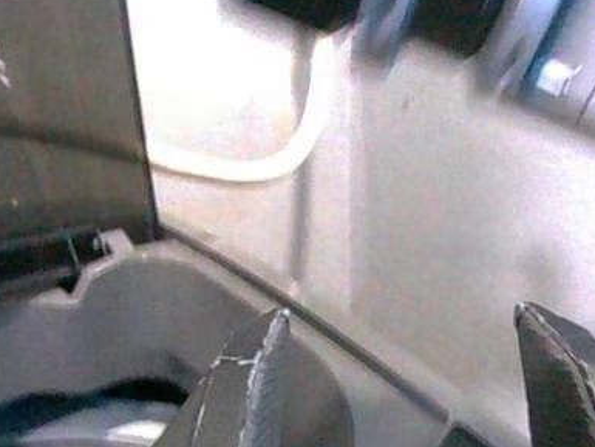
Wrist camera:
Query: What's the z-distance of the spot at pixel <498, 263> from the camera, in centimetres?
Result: The depth is 63.4 centimetres.
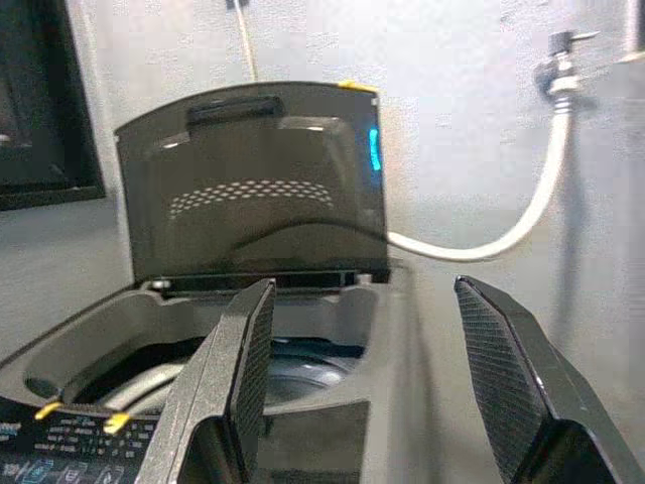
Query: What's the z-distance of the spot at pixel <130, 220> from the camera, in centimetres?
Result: The depth is 66.1 centimetres.
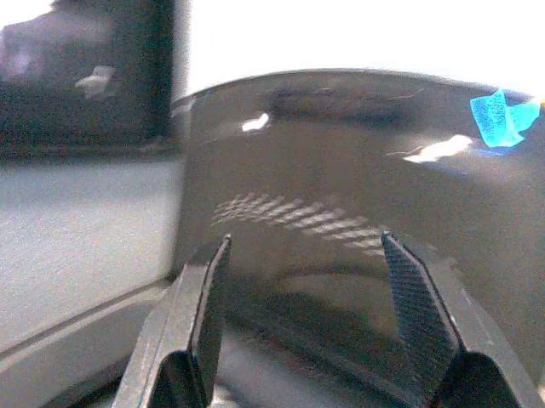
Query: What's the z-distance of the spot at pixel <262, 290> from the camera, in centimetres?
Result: The depth is 39.5 centimetres.
